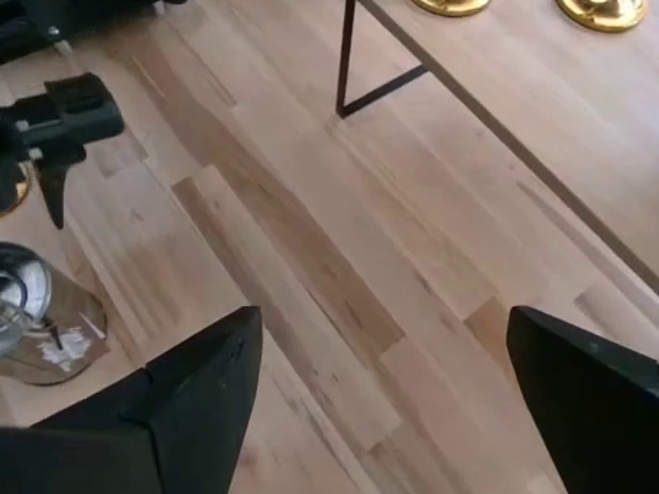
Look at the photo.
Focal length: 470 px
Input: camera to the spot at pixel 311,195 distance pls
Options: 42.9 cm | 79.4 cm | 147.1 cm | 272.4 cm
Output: 42.9 cm
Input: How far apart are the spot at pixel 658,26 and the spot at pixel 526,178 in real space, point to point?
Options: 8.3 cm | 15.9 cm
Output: 15.9 cm
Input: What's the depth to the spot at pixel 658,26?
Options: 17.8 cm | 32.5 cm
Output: 32.5 cm
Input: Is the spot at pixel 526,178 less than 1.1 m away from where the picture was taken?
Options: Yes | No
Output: Yes
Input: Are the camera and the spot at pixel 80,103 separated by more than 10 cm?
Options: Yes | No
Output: Yes
